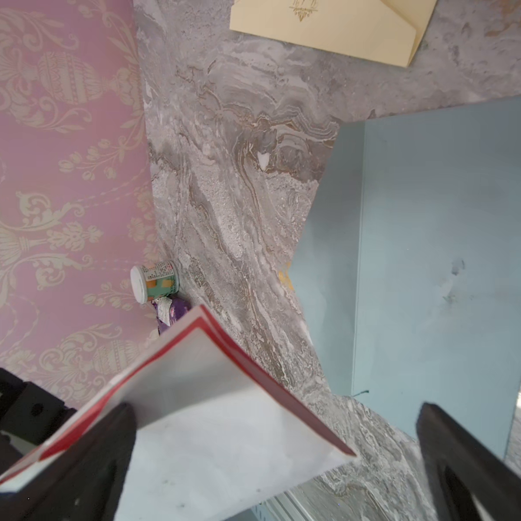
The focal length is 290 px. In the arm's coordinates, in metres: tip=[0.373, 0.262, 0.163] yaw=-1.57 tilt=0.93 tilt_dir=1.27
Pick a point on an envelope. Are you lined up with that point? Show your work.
Envelope: pixel (369, 29)
Where the gripper would land if lowered straight down: (278, 419)
Error right in the picture ≈ -0.074 m (as if seen from straight overhead; perspective puts the point's pixel right of the landing spot)
Error up in the picture ≈ 0.167 m
Picture right, in the arm's axes = (cos(yaw), sin(yaw)) = (cos(-1.57), sin(-1.57)) = (0.001, -1.000)
Picture up, in the arm's axes = (-sin(yaw), cos(yaw)) = (1.000, 0.001)
Move = error right * picture right + error up * picture up = -0.074 * (0.001, -1.000) + 0.167 * (1.000, 0.001) = (0.167, 0.074) m
Goal = tip + move = (0.373, 0.262) + (0.167, 0.074) = (0.540, 0.336) m
Length of the move = sqrt(0.167^2 + 0.074^2) = 0.183 m
Lined up (within 0.02 m)? 0.183 >= 0.02, so no
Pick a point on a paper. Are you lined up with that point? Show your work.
Paper: pixel (418, 265)
Where the gripper would land if lowered straight down: (278, 419)
Error right in the picture ≈ -0.029 m (as if seen from straight overhead; perspective puts the point's pixel right of the landing spot)
Error up in the picture ≈ 0.021 m
Picture right, in the arm's axes = (cos(yaw), sin(yaw)) = (cos(-1.57), sin(-1.57)) = (0.001, -1.000)
Picture up, in the arm's axes = (-sin(yaw), cos(yaw)) = (1.000, 0.001)
Move = error right * picture right + error up * picture up = -0.029 * (0.001, -1.000) + 0.021 * (1.000, 0.001) = (0.021, 0.029) m
Goal = tip + move = (0.373, 0.262) + (0.021, 0.029) = (0.394, 0.291) m
Length of the move = sqrt(0.021^2 + 0.029^2) = 0.036 m
Lined up (within 0.02 m)? 0.036 >= 0.02, so no
